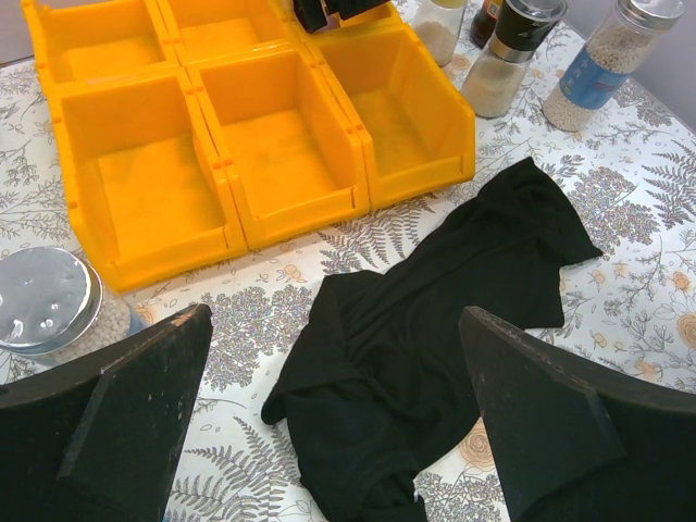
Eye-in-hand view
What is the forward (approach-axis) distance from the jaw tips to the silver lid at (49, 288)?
It's 0.049 metres.
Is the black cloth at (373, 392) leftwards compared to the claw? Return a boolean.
false
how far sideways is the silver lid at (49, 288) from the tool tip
Close to 0.150 metres to the left.
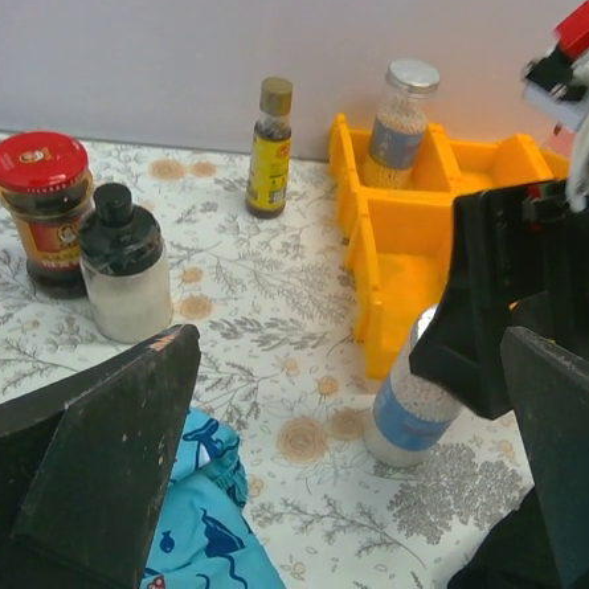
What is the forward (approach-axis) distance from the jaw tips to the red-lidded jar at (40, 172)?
It's 0.210 metres.
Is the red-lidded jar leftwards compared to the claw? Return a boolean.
true
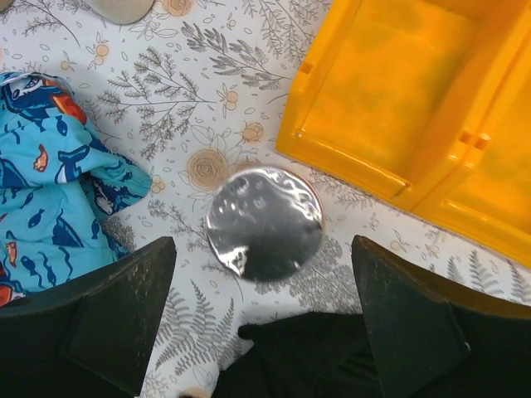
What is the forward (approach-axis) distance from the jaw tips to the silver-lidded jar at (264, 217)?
It's 0.011 metres.
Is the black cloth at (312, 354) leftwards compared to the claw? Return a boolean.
false
